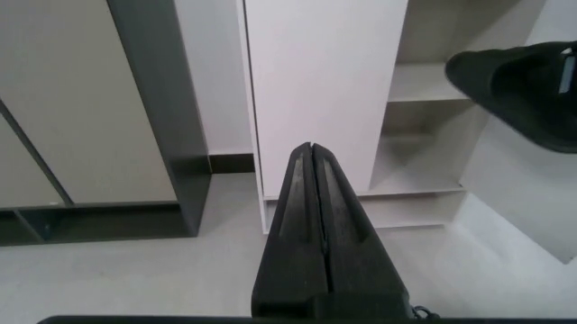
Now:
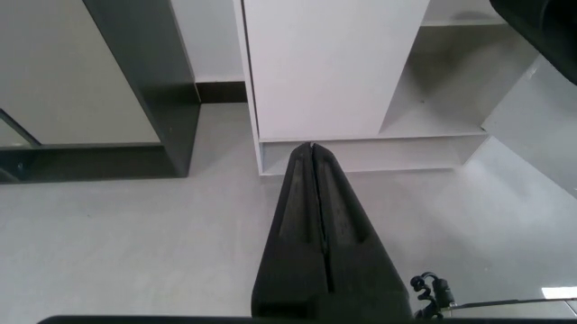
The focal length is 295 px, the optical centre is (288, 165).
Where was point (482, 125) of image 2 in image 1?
[459, 181]
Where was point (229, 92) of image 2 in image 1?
[238, 163]
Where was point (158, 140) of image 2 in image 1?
[175, 198]
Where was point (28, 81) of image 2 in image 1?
[79, 147]
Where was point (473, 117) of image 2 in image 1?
[451, 176]
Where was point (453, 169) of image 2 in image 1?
[443, 225]
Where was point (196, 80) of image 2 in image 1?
[209, 152]
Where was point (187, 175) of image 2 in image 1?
[197, 234]
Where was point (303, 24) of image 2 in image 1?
[297, 100]
